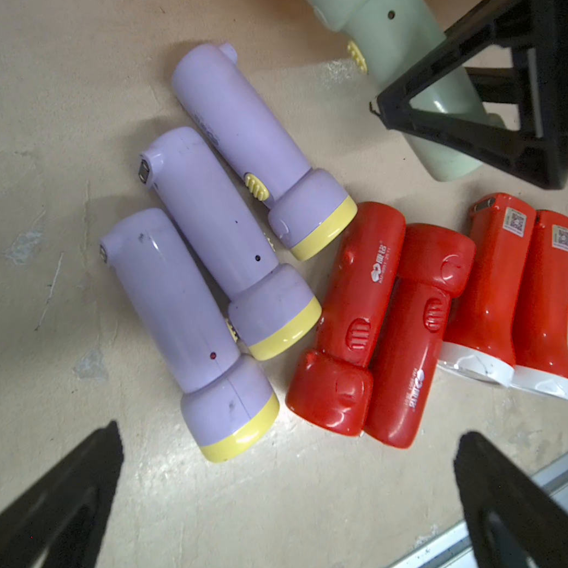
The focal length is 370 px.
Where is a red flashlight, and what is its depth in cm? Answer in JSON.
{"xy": [437, 250], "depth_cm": 21.1}
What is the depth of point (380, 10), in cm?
15.9
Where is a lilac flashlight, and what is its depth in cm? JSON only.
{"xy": [309, 203], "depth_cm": 19.4}
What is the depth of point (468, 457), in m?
0.093
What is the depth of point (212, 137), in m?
0.200
